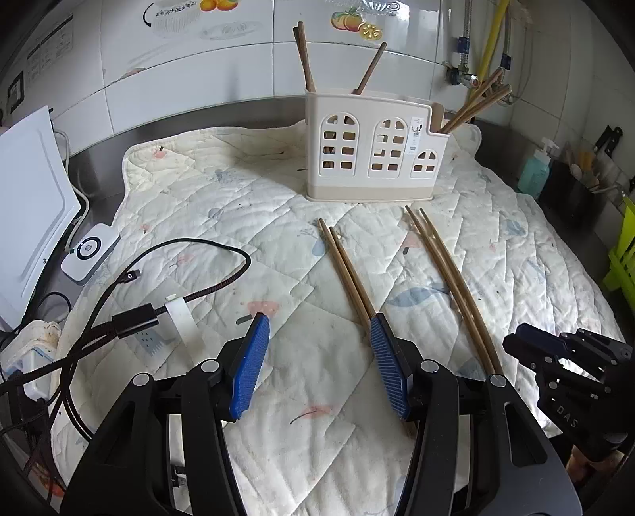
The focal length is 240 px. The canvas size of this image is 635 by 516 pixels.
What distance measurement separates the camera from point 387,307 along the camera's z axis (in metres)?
0.20

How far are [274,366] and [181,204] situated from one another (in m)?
0.27

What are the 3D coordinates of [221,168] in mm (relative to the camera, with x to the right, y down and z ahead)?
(-171, -151, 380)

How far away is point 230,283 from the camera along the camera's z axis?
0.21 meters

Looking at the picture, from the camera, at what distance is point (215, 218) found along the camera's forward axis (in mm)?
283

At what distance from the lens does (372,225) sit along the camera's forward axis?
282mm

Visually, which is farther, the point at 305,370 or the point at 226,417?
the point at 305,370

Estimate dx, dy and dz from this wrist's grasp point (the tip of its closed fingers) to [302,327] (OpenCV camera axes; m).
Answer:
(-0.014, 0.022, 0.059)

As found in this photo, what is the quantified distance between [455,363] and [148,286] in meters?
0.30

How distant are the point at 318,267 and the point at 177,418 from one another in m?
0.18

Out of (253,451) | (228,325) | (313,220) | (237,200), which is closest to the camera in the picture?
(253,451)

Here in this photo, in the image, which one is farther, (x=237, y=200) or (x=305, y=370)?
(x=237, y=200)

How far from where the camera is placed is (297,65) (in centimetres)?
33.1

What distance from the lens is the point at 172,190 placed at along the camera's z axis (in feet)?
1.10

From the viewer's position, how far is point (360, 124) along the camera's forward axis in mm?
244

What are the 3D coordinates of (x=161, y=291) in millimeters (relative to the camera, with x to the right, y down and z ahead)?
(-156, 34, 203)

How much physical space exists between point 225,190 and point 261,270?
0.561 feet

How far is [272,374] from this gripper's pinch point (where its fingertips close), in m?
0.07

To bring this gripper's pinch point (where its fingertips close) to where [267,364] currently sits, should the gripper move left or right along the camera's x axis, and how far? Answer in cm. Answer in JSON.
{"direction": "left", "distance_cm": 3.9}

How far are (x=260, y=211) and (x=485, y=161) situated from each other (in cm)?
61.2

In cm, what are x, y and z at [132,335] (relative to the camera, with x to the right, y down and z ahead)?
(-16.9, 7.2, 16.4)

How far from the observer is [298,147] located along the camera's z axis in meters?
0.40

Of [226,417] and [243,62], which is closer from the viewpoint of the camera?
[226,417]

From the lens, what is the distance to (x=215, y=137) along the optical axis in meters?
0.36

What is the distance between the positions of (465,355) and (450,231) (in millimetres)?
169

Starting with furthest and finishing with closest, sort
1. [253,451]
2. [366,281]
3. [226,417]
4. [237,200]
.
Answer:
[237,200] → [366,281] → [253,451] → [226,417]

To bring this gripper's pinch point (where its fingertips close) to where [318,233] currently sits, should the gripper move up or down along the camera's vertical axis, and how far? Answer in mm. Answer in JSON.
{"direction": "up", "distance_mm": 60}
